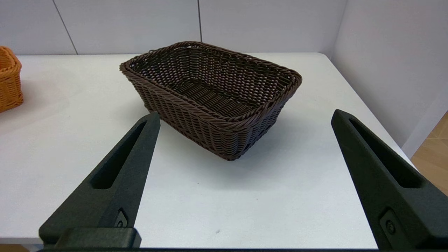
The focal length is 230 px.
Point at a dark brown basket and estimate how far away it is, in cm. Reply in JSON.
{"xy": [213, 95], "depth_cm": 50.2}
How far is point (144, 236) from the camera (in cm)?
27.0
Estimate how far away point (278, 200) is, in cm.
30.3
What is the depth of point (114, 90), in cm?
54.6
